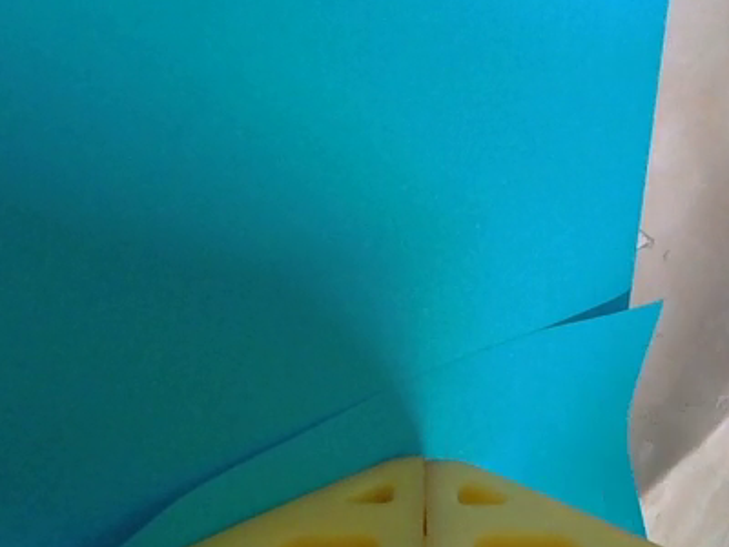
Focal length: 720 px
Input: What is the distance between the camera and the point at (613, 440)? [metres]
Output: 0.130 m
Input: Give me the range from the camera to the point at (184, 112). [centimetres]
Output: 6.1 cm
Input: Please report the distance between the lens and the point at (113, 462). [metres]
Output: 0.067 m
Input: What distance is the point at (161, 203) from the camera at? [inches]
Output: 2.5 in
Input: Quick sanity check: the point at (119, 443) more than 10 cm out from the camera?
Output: no
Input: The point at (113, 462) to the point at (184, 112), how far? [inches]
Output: 1.3 in
